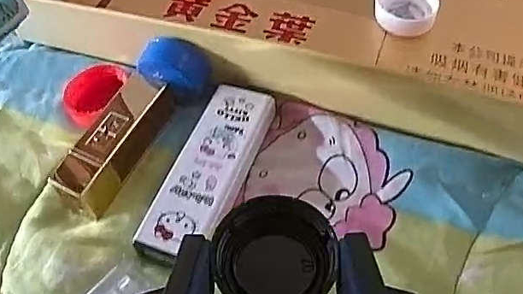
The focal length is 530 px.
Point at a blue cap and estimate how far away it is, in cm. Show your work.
Position in the image: (174, 61)
Opposite edges: (142, 51), (212, 79)
Span in pixels = sqrt((212 - 142)^2 + (79 - 51)^2) = 75 px
Actual span: about 3.1 cm
Depth = focal length * actual span / span in pixels = 530 * 3.1 / 75 = 21.9 cm
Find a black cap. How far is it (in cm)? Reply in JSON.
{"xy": [277, 269], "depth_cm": 12.0}
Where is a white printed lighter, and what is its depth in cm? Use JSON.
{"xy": [210, 171], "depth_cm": 18.8}
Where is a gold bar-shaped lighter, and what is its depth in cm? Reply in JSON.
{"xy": [112, 145], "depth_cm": 19.1}
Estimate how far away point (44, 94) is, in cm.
23.3
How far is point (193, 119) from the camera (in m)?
0.21
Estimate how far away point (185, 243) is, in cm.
11.3
